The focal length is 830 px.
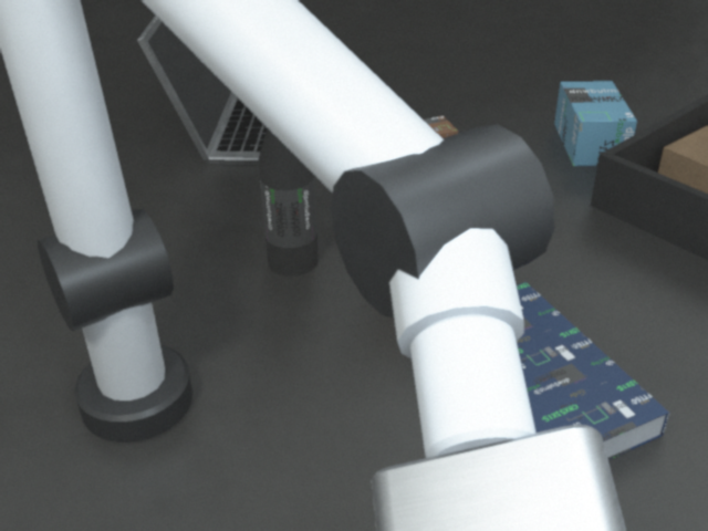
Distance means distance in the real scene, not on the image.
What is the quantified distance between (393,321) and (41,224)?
1.586ft

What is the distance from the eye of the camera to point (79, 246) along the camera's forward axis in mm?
659

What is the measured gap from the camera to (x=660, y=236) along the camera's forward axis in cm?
100.9

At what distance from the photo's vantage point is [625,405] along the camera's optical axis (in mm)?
745

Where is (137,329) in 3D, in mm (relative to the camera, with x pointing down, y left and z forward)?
(55, 187, 717)

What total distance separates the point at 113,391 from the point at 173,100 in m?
0.50

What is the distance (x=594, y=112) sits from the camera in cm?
113.8

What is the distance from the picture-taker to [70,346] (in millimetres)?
867

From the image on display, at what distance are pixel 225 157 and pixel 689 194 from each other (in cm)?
60.9

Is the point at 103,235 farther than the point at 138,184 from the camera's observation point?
No

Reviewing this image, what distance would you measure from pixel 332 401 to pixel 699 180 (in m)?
0.58

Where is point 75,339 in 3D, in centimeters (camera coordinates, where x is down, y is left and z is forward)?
(7.8, 29.3, 87.6)

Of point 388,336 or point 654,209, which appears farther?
point 654,209

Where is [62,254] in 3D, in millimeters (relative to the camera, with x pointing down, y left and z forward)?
(-8, 231, 657)

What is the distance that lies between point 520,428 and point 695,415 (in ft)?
1.62

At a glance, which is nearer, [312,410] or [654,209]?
[312,410]

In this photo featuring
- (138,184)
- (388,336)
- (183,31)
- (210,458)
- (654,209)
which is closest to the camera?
(183,31)

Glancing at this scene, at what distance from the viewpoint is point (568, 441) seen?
34.3cm

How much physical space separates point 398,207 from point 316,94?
0.08m

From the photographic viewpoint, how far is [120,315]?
2.292 ft

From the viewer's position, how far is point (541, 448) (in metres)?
0.35

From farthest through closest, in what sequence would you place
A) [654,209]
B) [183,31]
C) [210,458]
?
1. [654,209]
2. [210,458]
3. [183,31]

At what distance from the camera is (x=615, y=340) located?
862 mm
